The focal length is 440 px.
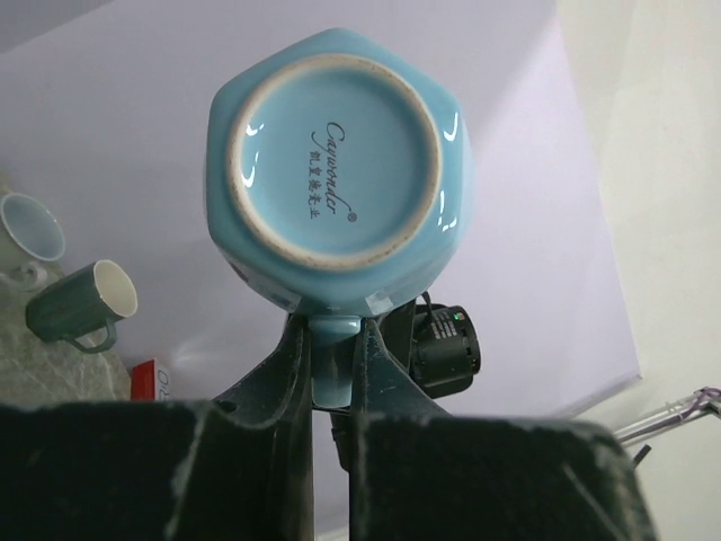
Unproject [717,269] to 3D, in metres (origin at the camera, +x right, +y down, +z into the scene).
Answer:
(0.747, -0.007, 0.909)

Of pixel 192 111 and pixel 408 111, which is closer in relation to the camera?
pixel 408 111

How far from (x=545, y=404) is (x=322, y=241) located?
0.913m

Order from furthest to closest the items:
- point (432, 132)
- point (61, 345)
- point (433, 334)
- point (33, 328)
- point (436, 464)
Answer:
1. point (61, 345)
2. point (33, 328)
3. point (433, 334)
4. point (432, 132)
5. point (436, 464)

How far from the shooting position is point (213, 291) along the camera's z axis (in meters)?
0.746

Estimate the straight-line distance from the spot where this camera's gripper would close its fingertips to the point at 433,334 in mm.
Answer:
197

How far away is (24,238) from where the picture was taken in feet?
1.673

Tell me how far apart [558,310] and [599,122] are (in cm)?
35.4

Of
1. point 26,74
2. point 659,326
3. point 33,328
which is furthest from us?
point 659,326

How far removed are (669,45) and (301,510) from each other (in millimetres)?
1019

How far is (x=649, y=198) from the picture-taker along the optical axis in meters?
0.848

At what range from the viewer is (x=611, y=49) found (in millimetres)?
772

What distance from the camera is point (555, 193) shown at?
30.71 inches

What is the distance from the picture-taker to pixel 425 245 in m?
0.106

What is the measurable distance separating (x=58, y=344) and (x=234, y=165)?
2.090ft

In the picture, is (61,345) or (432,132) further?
(61,345)

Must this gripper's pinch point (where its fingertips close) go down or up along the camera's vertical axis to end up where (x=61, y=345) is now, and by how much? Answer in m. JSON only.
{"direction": "down", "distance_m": 0.081}

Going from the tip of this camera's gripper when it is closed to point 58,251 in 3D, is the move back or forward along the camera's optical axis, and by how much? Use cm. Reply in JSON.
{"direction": "forward", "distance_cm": 38.3}

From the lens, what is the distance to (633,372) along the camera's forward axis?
89.5 centimetres

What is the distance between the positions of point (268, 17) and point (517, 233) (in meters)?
0.541

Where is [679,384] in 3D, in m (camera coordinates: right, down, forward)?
(0.713, 0.248, 0.969)

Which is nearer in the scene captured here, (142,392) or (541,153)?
(142,392)

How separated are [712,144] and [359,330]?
1.022 m

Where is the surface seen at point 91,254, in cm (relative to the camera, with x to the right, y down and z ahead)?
(-43.4, -3.1, 71.1)

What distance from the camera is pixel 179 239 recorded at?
72.0 centimetres

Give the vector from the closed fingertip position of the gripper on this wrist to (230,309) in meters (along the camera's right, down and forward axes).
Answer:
(-0.215, 0.044, 0.607)

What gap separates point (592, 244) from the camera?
81.3 centimetres
